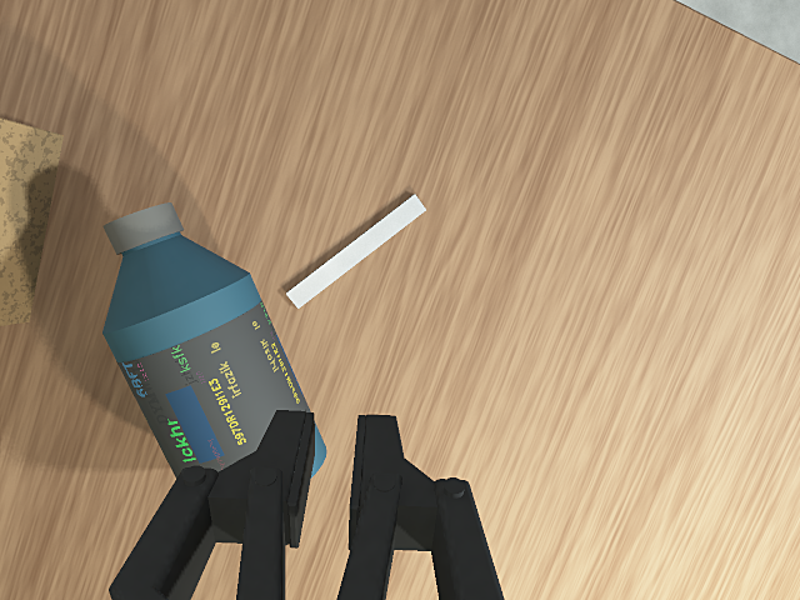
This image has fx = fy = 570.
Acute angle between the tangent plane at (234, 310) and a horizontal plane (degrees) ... 48
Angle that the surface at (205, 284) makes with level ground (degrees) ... 52
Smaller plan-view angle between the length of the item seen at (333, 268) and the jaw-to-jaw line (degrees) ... 40
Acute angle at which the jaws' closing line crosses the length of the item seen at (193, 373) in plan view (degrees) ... 66
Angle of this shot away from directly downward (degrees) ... 13
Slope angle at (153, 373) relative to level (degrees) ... 23
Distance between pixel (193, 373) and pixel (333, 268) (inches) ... 4
